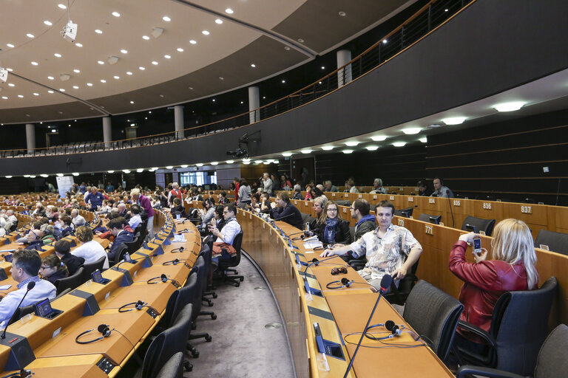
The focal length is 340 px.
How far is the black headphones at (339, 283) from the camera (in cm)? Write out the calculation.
Edge pixels: (326, 285), (354, 281)
True size ≈ 20.8 cm
Apparent size = √((354 - 326)² + (285 - 281)²) = 28 px
Distance from the camera = focal length · true size / apparent size = 340 · 20.8 / 28 = 252.6 cm
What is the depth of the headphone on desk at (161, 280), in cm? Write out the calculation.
Edge pixels: (147, 280), (181, 285)
True size ≈ 34.1 cm
Apparent size = √((181 - 147)² + (285 - 280)²) = 34 px
Distance from the camera = focal length · true size / apparent size = 340 · 34.1 / 34 = 341.0 cm
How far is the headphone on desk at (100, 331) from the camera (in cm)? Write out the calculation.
Edge pixels: (76, 343), (113, 329)
True size ≈ 25.7 cm
Apparent size = √((113 - 76)² + (343 - 329)²) = 40 px
Distance from the camera = focal length · true size / apparent size = 340 · 25.7 / 40 = 218.4 cm
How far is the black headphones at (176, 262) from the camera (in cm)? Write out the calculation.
Edge pixels: (162, 263), (191, 266)
True size ≈ 35.1 cm
Apparent size = √((191 - 162)² + (266 - 263)²) = 29 px
Distance from the camera = focal length · true size / apparent size = 340 · 35.1 / 29 = 411.5 cm
